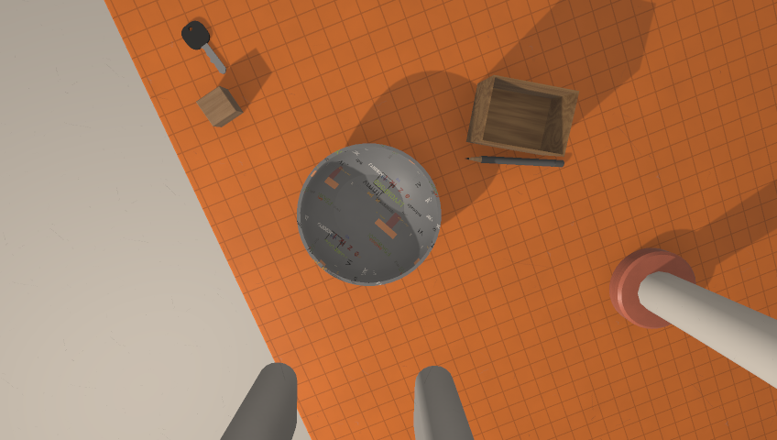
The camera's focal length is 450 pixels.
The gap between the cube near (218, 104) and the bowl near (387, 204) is 9.5 cm.
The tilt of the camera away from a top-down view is 10°.
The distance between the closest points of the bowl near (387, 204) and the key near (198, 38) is 13.7 cm.
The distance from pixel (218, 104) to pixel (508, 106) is 29.3 cm.
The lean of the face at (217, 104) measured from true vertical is 90°.
